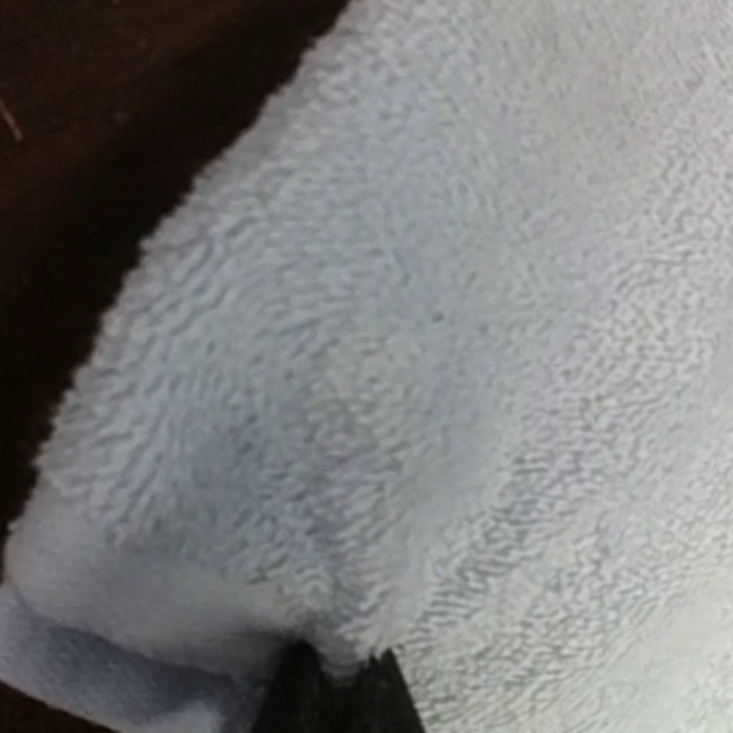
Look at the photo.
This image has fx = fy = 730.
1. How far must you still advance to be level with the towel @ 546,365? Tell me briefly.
The towel @ 546,365 is 0.7 inches ahead.
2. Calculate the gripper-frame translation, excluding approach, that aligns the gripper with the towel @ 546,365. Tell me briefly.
It needs 1.0 inches to the right and 1.6 inches up.
